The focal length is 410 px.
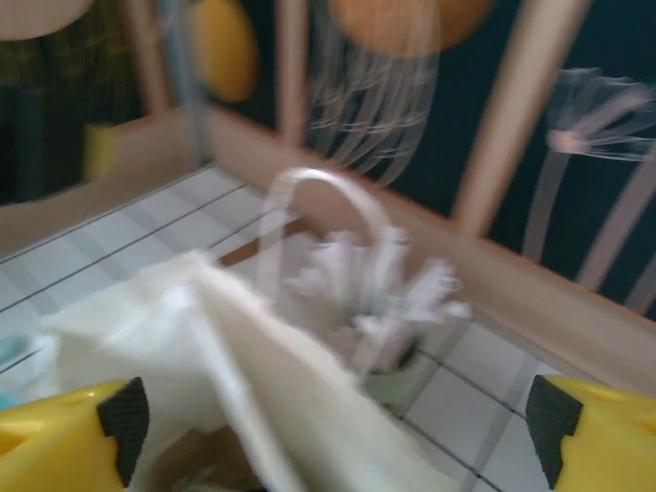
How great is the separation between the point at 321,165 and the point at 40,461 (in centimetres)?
67.3

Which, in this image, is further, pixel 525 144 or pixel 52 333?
pixel 525 144

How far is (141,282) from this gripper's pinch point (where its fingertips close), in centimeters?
20.9

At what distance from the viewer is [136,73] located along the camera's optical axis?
0.73 metres

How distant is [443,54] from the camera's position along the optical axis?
1.584ft

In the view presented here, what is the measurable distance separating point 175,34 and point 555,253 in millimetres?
734

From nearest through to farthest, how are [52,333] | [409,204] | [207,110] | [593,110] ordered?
[52,333], [593,110], [409,204], [207,110]

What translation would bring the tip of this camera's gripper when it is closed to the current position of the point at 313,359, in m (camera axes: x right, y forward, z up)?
(-0.011, 0.148, -0.030)

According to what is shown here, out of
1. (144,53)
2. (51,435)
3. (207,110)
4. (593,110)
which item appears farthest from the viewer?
(207,110)

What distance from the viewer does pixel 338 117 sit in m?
0.63

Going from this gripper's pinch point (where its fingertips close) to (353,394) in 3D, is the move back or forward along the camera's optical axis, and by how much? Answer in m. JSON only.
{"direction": "forward", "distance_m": 0.137}

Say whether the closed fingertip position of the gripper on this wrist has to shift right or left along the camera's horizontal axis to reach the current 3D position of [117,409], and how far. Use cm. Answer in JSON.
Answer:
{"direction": "left", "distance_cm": 4.5}

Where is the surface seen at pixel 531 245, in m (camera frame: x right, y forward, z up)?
(0.267, 0.528, 0.006)

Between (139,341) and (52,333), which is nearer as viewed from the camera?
(52,333)

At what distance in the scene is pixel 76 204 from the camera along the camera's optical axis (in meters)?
0.74

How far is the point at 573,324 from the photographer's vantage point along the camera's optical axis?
0.54 m

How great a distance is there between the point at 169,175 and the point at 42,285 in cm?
36.9

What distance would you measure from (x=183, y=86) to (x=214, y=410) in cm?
65.5

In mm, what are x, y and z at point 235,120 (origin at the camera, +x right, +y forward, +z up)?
(-184, 803, 258)

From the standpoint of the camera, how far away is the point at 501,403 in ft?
1.67

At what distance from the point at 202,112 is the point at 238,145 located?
108 mm

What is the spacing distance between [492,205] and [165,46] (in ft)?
2.12

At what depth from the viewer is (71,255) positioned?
2.108 ft

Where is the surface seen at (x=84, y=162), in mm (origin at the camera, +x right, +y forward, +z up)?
(-142, 234, 51)

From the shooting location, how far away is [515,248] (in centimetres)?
54.5

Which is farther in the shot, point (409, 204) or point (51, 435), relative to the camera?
point (409, 204)

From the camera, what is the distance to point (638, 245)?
1.466 feet
